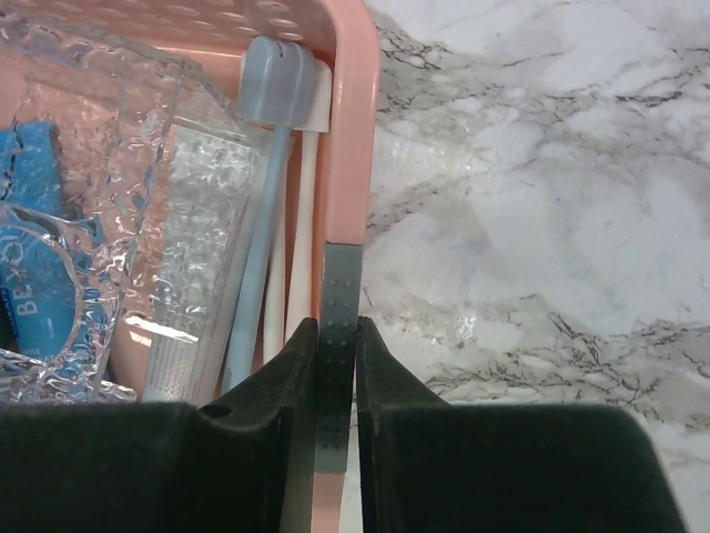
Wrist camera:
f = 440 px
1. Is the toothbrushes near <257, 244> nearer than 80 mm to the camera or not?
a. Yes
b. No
b
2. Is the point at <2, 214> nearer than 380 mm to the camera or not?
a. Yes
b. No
a
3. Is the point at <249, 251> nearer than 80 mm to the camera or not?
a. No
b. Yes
a
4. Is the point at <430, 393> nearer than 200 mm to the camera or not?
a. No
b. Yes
b
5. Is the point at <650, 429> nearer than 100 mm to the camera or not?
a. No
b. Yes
a
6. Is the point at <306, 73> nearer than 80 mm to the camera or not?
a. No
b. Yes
a
